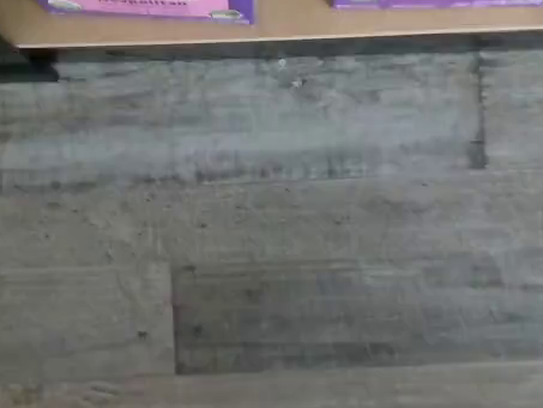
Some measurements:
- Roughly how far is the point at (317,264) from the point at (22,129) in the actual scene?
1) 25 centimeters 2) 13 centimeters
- 1
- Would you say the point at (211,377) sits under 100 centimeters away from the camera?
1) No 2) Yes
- 2
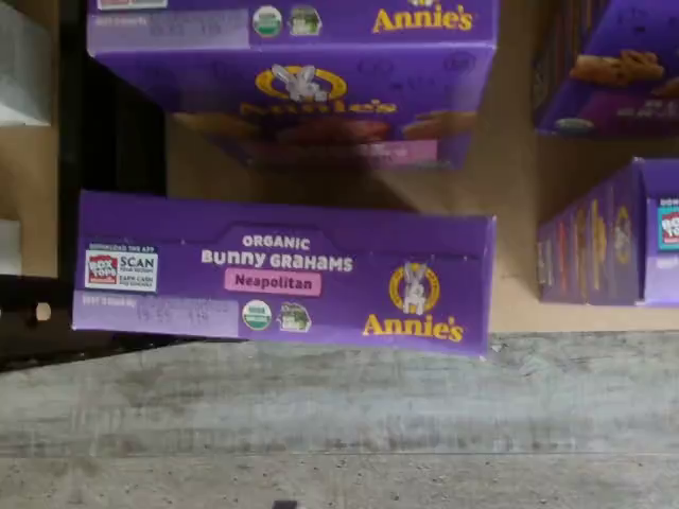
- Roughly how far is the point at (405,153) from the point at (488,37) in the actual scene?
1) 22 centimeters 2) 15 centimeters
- 2
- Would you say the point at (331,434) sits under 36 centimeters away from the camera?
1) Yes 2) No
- 2
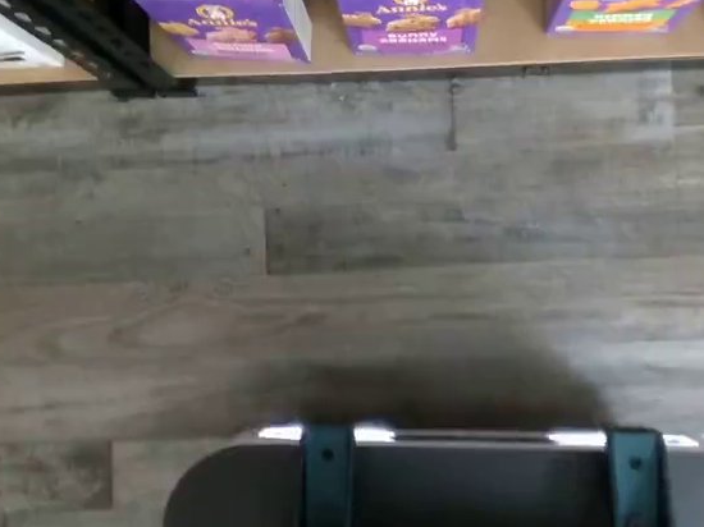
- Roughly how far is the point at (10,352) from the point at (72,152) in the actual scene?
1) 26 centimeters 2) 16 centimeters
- 1
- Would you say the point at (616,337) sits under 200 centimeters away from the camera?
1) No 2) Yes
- 2
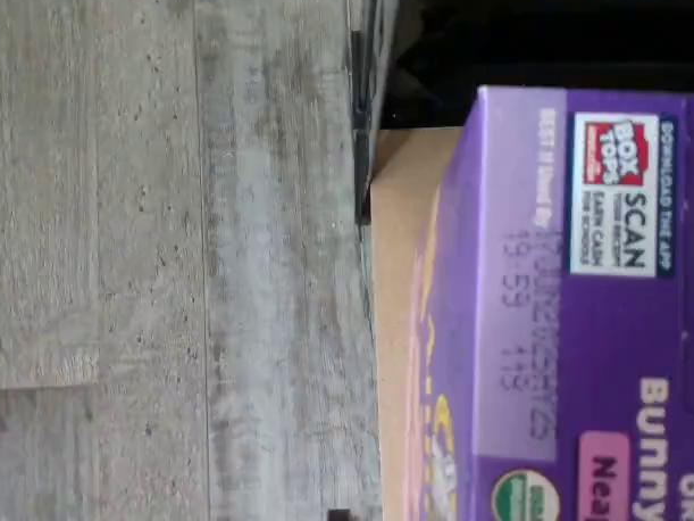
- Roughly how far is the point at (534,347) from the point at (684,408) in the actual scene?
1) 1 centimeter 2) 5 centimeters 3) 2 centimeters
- 3
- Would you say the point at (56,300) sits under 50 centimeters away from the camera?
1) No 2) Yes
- 2
